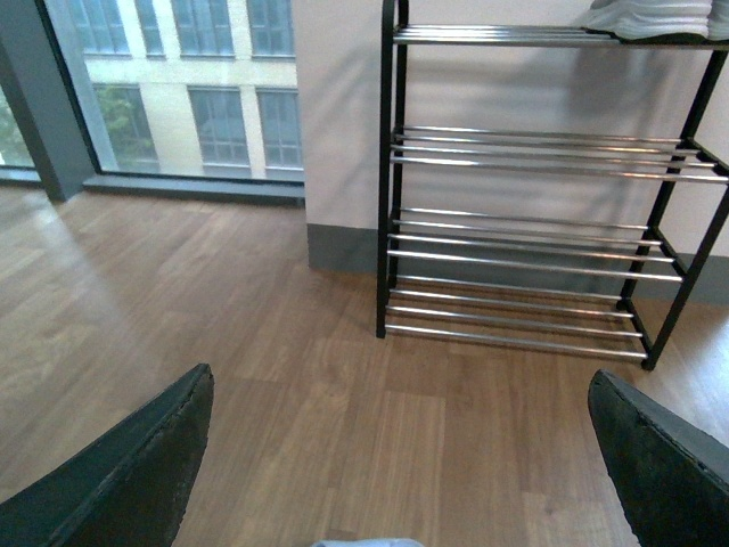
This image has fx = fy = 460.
[INFO] the point at (347, 523) vs the point at (23, 353) farther: point at (23, 353)
[INFO] the point at (400, 317) → the point at (88, 214) length (mm): 1030
[INFO] the point at (295, 267) camera distance (mm): 1094
[INFO] closer: the point at (88, 214) or the point at (400, 317): point at (400, 317)
